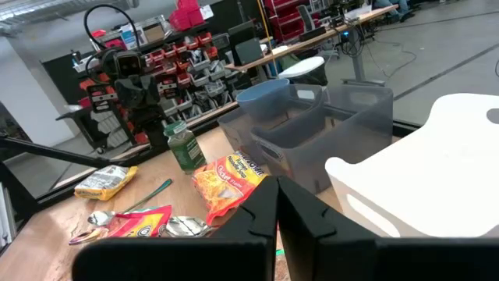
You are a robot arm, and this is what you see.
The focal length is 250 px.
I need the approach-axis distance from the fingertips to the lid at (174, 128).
37.0cm
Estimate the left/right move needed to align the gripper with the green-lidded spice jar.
left: 14.5cm
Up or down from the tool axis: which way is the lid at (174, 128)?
down
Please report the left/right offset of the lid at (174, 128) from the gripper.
left: 16.0cm
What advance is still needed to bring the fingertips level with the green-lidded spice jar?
36.4cm
